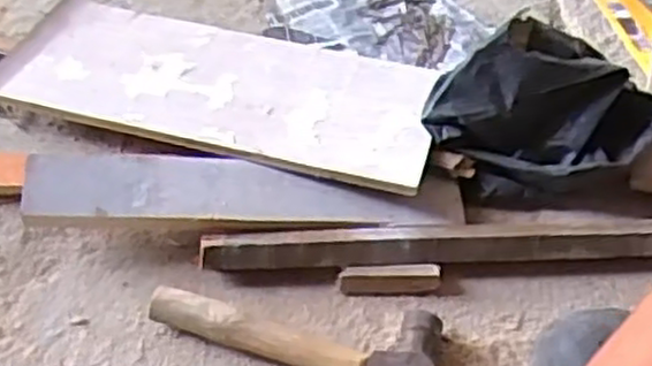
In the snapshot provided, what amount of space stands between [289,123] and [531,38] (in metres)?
0.221

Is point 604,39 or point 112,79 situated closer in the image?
point 112,79

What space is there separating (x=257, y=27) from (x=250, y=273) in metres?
0.299

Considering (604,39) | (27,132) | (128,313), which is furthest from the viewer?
(604,39)

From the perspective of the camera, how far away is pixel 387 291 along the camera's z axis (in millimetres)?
673

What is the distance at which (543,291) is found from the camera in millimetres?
687

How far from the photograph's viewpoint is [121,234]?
27.35 inches

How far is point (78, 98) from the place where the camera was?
2.432 ft

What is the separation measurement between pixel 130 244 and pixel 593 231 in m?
0.378

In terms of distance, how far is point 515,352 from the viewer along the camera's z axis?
65.1 centimetres

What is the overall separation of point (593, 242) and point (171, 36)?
43.7 centimetres

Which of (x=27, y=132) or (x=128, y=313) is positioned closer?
(x=128, y=313)

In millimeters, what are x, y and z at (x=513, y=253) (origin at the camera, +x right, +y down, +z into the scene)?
(149, 57, 681)

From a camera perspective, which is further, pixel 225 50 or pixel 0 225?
pixel 225 50

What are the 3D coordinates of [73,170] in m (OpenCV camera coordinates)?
(-0.205, -0.010, 0.675)

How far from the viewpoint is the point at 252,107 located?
0.744 m

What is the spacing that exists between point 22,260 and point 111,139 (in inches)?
5.31

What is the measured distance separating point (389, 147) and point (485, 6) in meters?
0.267

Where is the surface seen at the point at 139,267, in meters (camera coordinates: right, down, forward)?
(-0.150, 0.068, 0.676)

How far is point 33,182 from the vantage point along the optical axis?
2.175 ft

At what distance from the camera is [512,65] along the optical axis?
27.48 inches

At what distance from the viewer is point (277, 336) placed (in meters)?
0.617

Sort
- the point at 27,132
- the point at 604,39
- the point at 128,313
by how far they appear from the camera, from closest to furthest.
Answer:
the point at 128,313 → the point at 27,132 → the point at 604,39
